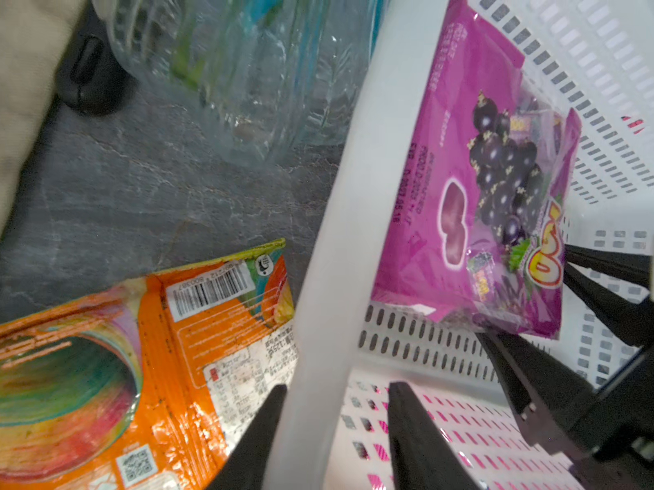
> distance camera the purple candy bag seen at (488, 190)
133 mm.
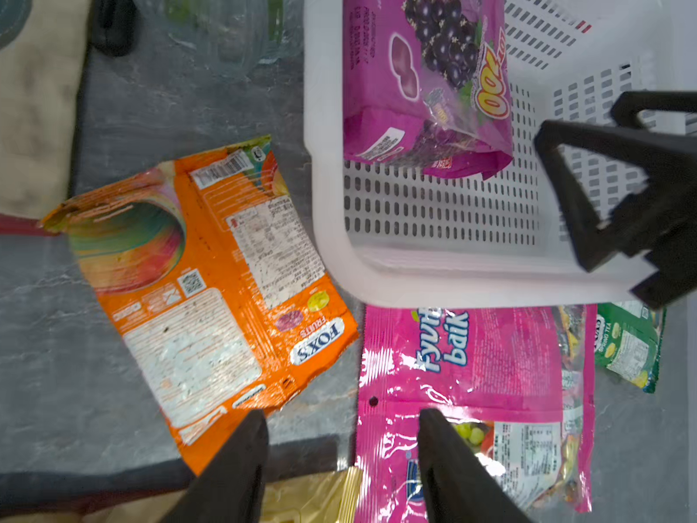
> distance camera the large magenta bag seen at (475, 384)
248 mm.
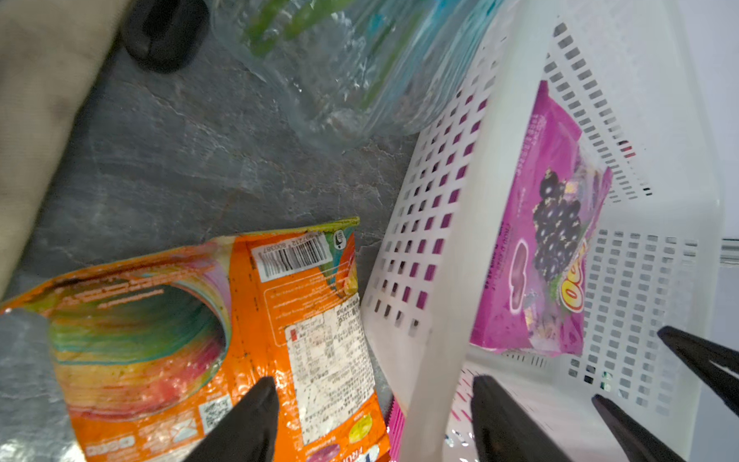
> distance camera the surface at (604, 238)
327 mm.
